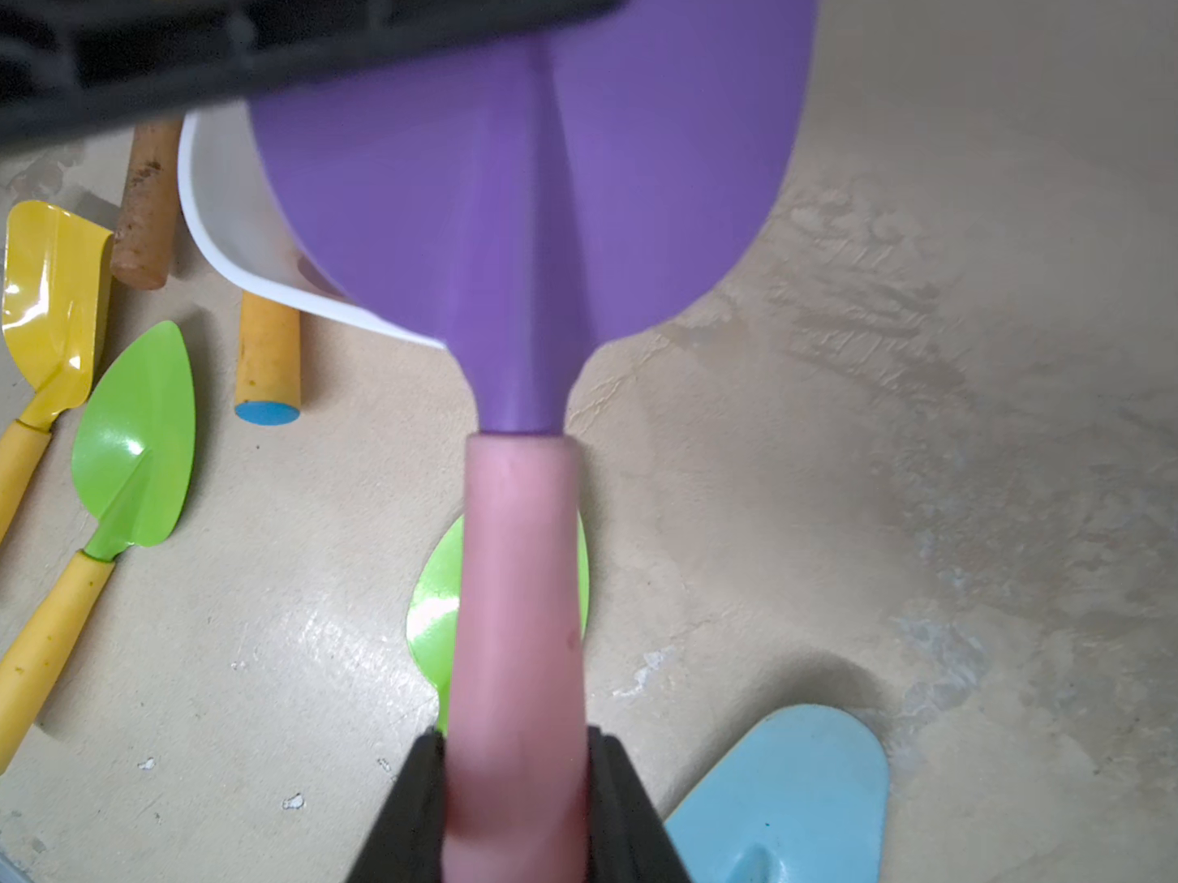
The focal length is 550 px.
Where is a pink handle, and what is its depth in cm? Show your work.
Pixel: (517, 800)
Endpoints: (451, 691), (584, 695)
Span in pixels = √((584 − 451)² + (695 − 691)²) = 133 px
Physical span ≈ 1.9 cm
Depth = focal length × physical span / span in pixels = 550 × 1.9 / 133 = 7.9 cm
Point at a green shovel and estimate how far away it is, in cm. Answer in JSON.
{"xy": [132, 456], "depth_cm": 27.0}
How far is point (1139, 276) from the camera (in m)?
0.191
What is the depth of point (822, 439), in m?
0.210
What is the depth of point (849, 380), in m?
0.209
